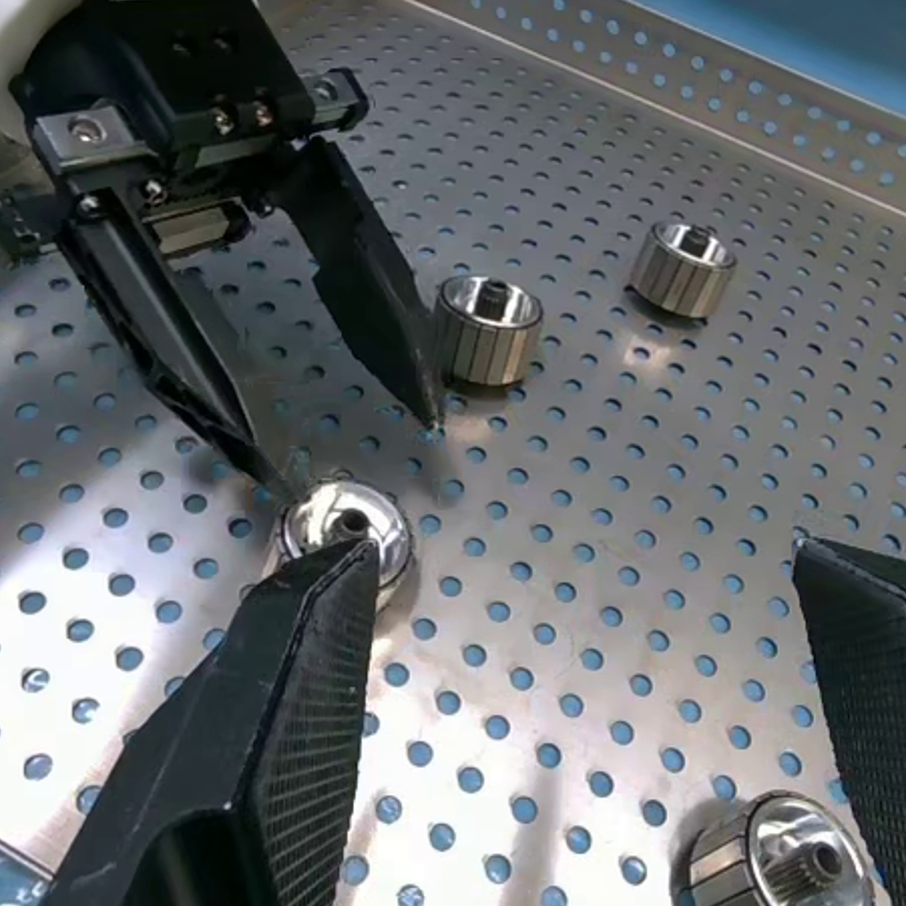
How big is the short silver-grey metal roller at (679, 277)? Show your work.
Real size ≈ 3.5 cm
Edges: (666, 310), (701, 227)
Size in the image = √((701 − 666)² + (310 − 227)²) = 90 px
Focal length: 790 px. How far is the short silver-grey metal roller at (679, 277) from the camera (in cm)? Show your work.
Depth = focal length × real size ÷ size in the image = 790 × 3.5 ÷ 90 = 30.7 cm
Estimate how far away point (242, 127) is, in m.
0.171
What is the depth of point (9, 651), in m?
0.188
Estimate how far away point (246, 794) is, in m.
0.061
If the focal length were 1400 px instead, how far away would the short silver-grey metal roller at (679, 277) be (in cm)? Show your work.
Depth = focal length × real size ÷ size in the image = 1400 × 3.5 ÷ 90 = 54.4 cm
